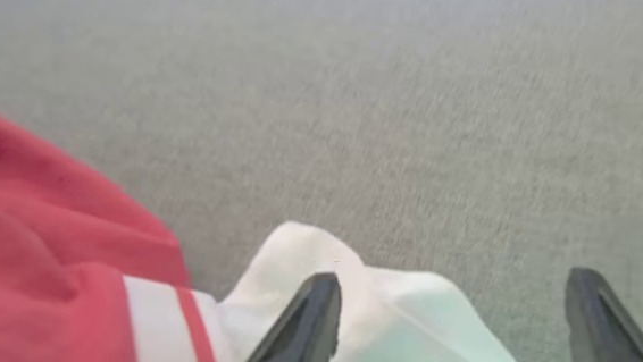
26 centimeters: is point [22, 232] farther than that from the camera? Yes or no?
No.
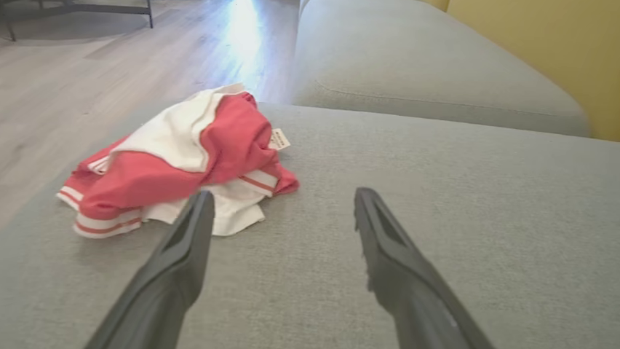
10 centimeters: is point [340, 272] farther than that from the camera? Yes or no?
Yes.
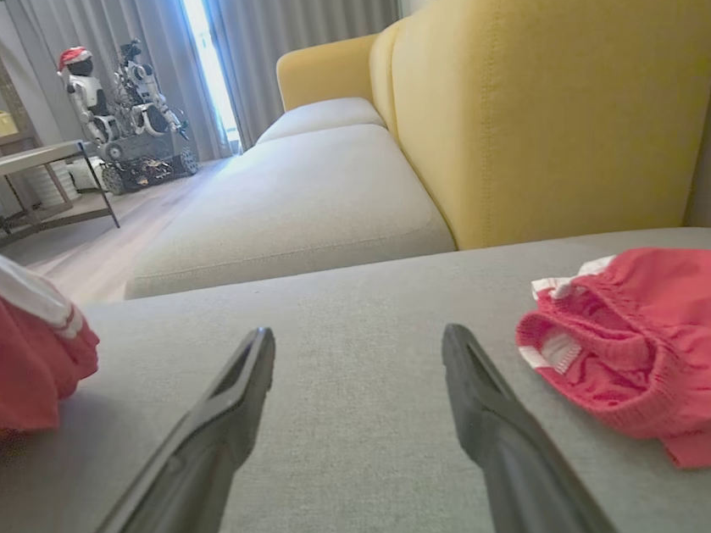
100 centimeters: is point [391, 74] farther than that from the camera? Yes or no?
Yes.
